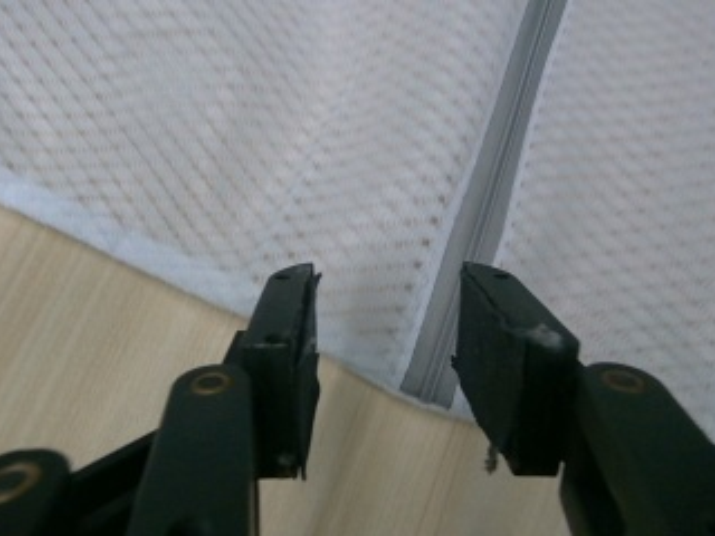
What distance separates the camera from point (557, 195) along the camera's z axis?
16.2 cm

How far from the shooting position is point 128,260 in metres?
0.158

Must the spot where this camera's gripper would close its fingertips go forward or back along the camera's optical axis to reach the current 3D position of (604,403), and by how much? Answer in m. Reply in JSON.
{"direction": "back", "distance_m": 0.049}

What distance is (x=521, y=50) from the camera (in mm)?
177

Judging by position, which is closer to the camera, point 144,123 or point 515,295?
point 515,295

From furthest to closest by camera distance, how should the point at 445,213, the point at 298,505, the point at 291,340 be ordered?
the point at 445,213
the point at 298,505
the point at 291,340

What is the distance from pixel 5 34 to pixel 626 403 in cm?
22.6

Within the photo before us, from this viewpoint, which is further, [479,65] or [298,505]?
[479,65]

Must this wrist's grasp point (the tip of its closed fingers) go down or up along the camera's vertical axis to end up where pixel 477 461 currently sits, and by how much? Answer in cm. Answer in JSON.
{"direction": "down", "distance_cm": 4.9}

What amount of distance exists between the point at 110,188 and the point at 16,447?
0.086 metres

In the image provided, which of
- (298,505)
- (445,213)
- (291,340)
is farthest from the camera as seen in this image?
(445,213)

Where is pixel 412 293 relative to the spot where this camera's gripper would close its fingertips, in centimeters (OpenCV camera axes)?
(0.9, 0.1, 4.1)

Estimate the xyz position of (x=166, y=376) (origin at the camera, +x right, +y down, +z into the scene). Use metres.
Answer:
(-0.059, 0.034, 0.149)

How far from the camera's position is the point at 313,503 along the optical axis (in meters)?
0.140

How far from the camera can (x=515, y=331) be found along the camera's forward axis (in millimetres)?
76

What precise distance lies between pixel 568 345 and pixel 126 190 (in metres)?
0.147

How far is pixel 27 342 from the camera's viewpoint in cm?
15.1

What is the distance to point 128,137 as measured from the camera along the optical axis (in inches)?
6.62

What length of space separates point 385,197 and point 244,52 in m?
0.077

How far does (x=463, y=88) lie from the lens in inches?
6.82

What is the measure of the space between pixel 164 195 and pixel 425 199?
88 mm

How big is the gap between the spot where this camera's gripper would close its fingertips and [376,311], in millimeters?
40

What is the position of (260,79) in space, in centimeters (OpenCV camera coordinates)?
(-3.5, -6.8, 17.4)

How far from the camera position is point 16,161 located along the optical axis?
6.52 inches

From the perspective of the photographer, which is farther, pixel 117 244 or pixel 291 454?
pixel 117 244

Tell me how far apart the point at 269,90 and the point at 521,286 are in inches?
4.82

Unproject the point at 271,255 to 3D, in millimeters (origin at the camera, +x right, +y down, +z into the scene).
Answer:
(-28, -4, 157)
